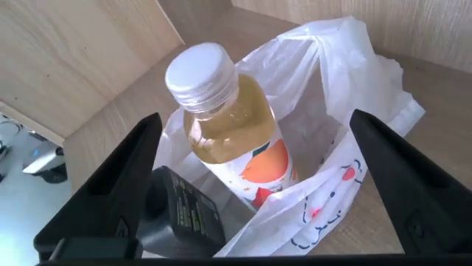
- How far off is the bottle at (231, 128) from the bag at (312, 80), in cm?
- 17.4 cm
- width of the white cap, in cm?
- 3.8 cm
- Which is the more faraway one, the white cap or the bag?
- The bag
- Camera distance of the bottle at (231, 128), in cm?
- 15.7 cm
